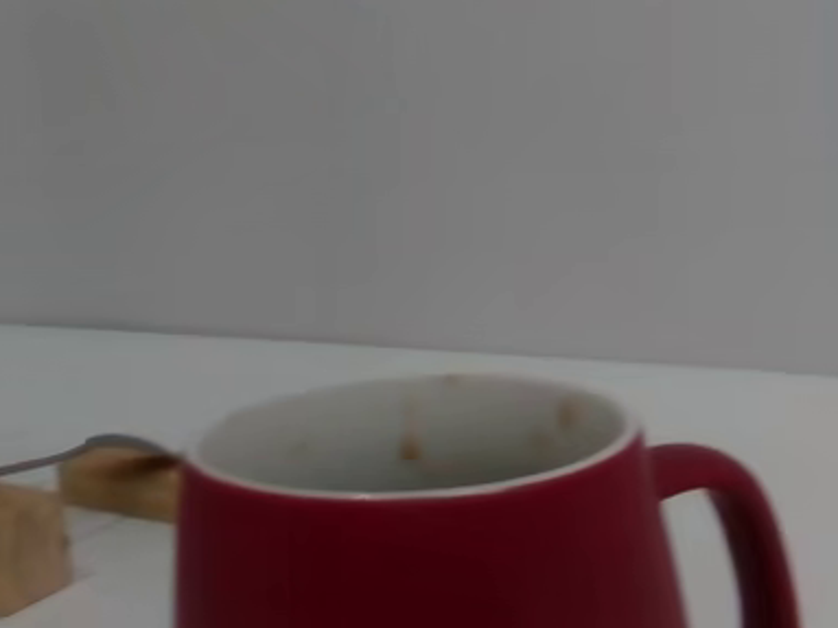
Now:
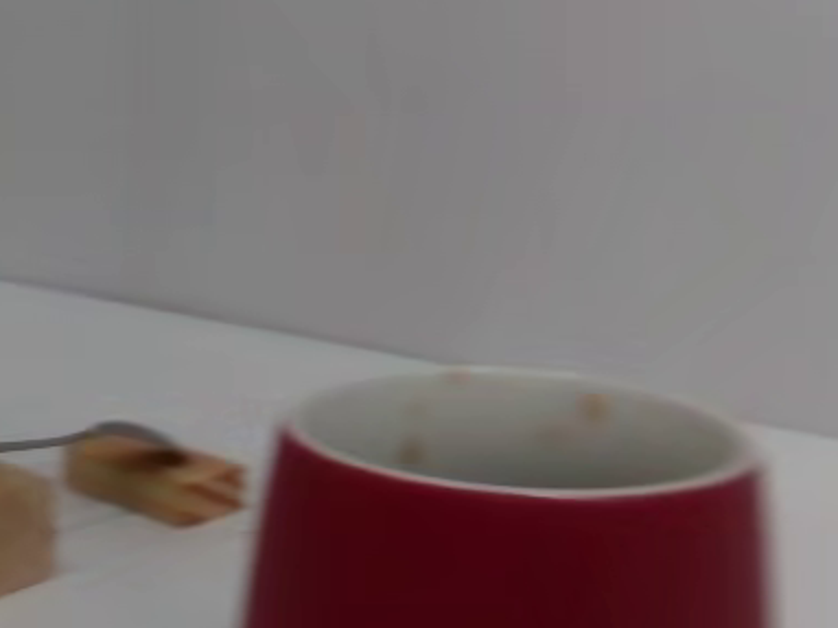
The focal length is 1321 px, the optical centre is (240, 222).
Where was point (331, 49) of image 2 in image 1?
[262, 59]
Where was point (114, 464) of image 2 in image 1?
[110, 475]
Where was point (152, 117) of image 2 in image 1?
[96, 142]
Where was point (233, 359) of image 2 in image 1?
[203, 365]
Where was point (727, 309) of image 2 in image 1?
[658, 261]
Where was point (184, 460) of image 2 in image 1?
[176, 463]
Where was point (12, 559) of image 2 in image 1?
[32, 571]
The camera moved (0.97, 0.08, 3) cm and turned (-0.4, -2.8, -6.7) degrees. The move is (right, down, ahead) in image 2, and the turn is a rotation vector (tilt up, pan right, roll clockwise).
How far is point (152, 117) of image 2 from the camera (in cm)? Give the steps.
Same point in image 1: (96, 142)
Lens distortion: small
With the camera's turn undone = (96, 142) rotated by (0.4, 2.8, 6.7) degrees = (172, 121)
Parallax in x = 172 - 152 = 20 px
Pixels from centre = 172 - 240 = -68 px
Depth = (focal length * move right - pixels from centre * move ahead) / parallax = (1321 * 0.97 - (-68) * 3) / 20 = (1281.37 - (-204)) / 20 = 1485.37 / 20 = 74.3 cm
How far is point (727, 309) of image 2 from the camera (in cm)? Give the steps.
Same point in image 1: (658, 261)
Lens distortion: small
With the camera's turn undone = (658, 261) rotated by (0.4, 2.8, 6.7) degrees = (723, 305)
Parallax in x = 723 - 727 = -4 px, too small to triangulate
Depth by eye: about 56.2 cm
